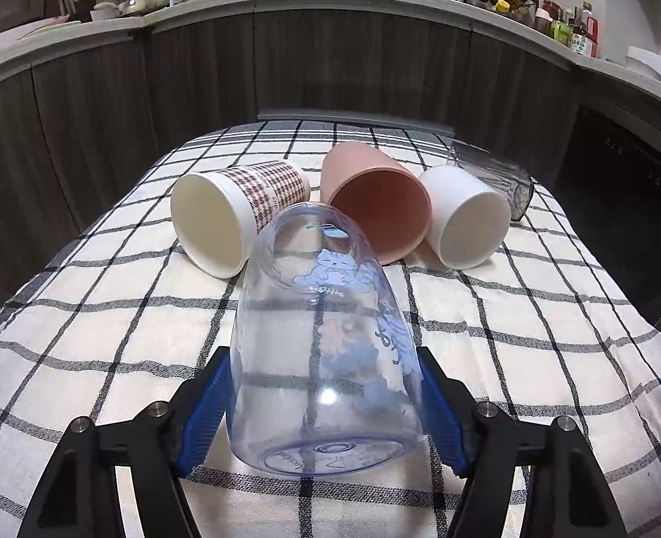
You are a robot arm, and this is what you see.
Q: Does point (258, 322) sit beyond the 5 cm mark from the camera?
1) No
2) Yes
A: 2
Q: Give me the depth of point (369, 517).
1) 17 cm
2) 9 cm
A: 2
Q: Estimate depth: point (175, 268).
1) 9 cm
2) 20 cm
3) 4 cm
A: 2
Q: distance point (258, 322) and point (369, 517)
1) 5 cm
2) 10 cm
A: 2
